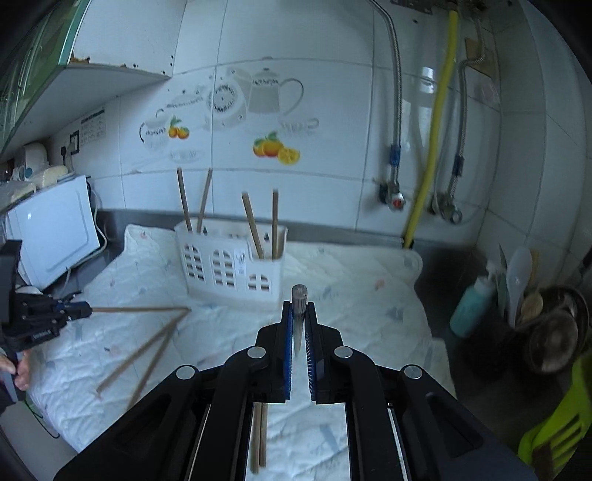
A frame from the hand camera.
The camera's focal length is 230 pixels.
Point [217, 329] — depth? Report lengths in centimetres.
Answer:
~35.3 centimetres
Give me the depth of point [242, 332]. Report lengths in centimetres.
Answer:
~35.3 centimetres
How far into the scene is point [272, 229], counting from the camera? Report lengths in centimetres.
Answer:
~35.9 centimetres
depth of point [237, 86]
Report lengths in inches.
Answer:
~14.8 inches
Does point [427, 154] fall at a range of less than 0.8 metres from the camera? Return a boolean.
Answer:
True
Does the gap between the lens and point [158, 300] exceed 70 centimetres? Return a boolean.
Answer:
False
